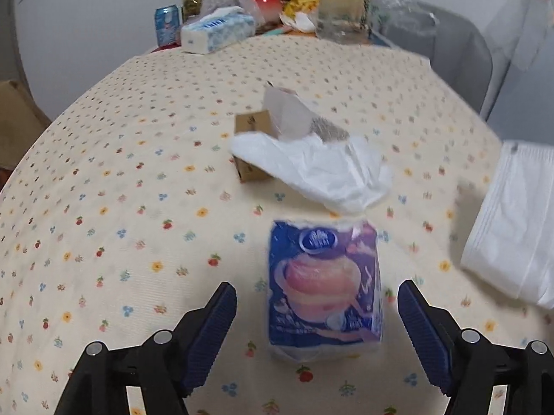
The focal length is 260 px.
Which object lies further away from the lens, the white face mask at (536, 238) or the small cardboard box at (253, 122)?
The small cardboard box
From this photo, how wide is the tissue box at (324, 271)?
0.052 meters
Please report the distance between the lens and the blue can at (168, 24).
0.427 meters
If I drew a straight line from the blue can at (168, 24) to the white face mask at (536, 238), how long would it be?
0.756 meters
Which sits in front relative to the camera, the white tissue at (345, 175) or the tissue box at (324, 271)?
The tissue box
